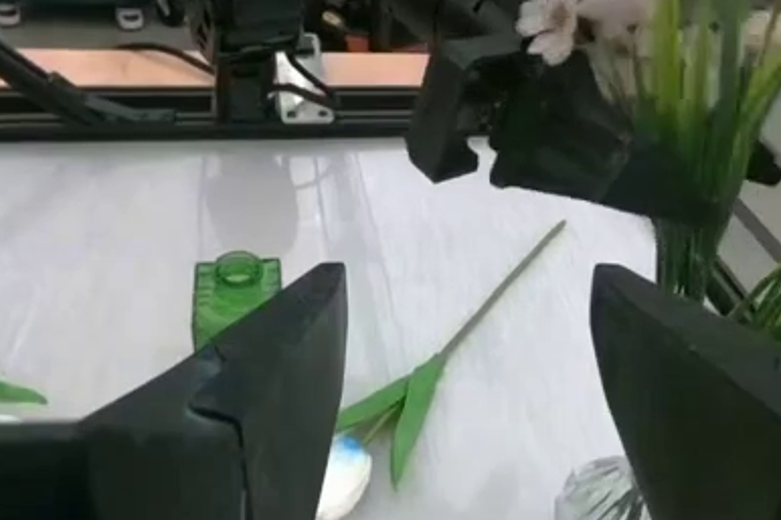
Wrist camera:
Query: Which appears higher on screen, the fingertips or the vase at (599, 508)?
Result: the fingertips
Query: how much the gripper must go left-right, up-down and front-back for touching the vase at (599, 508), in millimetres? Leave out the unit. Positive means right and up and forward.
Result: [78, -201, 137]
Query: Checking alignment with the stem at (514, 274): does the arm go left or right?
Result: right
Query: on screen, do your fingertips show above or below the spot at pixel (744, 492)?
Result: above
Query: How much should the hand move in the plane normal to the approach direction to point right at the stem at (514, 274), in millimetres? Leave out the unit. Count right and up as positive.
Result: [70, -199]
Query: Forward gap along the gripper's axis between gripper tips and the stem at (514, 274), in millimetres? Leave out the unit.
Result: 360
